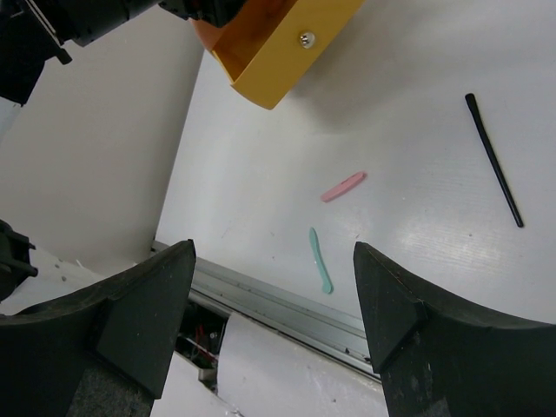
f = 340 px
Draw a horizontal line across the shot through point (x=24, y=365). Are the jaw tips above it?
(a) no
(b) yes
(b)
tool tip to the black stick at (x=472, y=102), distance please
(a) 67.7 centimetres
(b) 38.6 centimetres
(b)
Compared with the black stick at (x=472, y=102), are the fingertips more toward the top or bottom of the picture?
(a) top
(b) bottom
(b)
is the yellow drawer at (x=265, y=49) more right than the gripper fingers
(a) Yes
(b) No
(b)
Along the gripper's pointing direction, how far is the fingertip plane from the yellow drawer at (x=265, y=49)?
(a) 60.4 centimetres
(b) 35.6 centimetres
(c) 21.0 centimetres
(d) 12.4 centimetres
(b)
